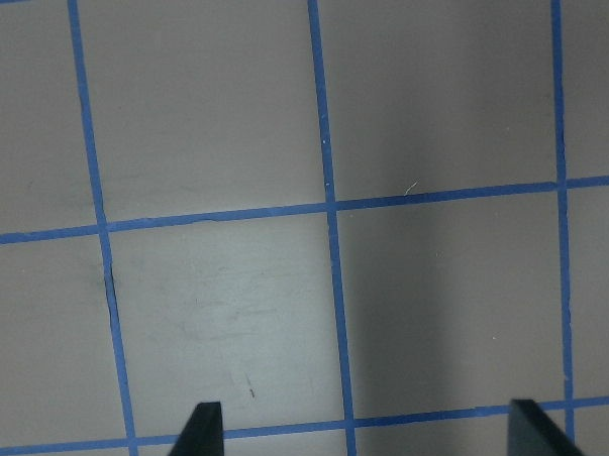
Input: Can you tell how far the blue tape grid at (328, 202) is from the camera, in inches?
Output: 19.3
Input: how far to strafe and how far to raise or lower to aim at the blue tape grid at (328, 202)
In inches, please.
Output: 0.4 to the left and 2.6 up
